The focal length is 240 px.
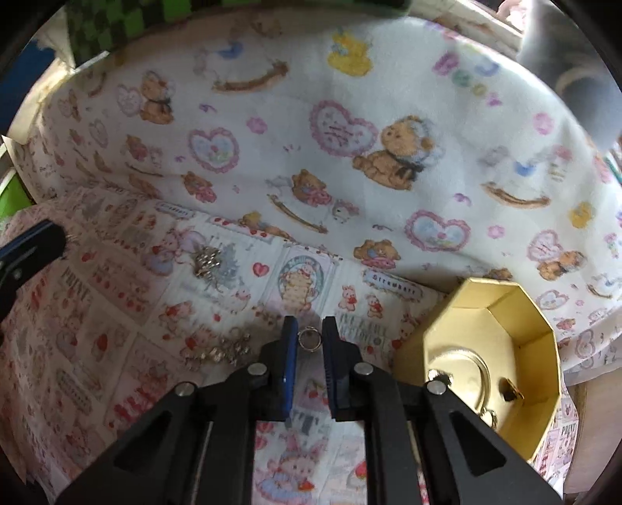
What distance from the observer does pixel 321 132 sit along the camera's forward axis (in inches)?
3.60

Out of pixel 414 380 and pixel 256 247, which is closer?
pixel 414 380

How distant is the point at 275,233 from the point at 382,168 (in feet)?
0.292

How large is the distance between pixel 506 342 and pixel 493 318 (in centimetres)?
2.3

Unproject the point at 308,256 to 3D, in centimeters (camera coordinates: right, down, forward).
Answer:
(-0.1, -0.4, 15.6)

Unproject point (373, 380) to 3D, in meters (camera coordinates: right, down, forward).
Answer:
(0.021, 0.040, 0.070)

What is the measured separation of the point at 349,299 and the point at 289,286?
37mm

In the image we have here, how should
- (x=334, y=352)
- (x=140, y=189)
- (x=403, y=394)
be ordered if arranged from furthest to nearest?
(x=140, y=189)
(x=334, y=352)
(x=403, y=394)

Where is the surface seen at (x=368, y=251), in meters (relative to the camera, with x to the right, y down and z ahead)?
(0.037, -0.006, 0.147)

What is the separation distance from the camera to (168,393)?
0.192 feet

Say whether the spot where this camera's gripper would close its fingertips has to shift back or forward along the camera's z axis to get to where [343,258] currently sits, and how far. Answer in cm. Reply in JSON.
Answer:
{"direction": "forward", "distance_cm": 2.8}

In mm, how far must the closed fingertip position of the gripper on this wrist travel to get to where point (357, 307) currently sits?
31

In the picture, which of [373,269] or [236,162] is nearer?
[236,162]

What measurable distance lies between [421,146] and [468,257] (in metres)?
0.075

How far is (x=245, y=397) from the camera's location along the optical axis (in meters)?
0.063

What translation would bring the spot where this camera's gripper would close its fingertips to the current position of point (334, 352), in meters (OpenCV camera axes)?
(0.009, -0.001, -0.040)

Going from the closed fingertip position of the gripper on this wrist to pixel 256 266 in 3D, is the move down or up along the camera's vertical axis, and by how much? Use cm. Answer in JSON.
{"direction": "up", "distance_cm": 3.4}

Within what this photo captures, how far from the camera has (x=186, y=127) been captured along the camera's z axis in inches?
4.14

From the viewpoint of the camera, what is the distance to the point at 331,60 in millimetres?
62

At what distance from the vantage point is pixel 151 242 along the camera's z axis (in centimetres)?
14.9

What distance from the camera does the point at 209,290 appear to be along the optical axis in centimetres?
13.9

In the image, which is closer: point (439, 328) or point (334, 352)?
point (334, 352)

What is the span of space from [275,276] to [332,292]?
37 mm

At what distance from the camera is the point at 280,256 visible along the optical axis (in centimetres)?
15.5

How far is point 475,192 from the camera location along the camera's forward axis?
0.085m

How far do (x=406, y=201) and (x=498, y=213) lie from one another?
0.161 ft

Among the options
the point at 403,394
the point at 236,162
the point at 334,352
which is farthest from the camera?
the point at 236,162
